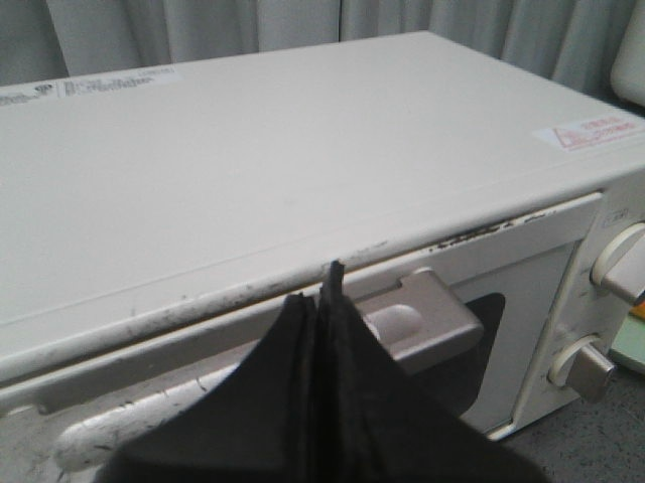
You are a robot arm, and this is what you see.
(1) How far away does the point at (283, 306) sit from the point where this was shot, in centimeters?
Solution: Close to 12.4 cm.
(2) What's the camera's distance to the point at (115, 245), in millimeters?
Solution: Estimated at 153 mm.
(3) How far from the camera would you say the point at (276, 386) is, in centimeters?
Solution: 8.0 cm or so.
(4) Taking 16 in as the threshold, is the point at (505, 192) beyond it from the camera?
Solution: no
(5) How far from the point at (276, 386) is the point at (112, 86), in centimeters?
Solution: About 23.9 cm.
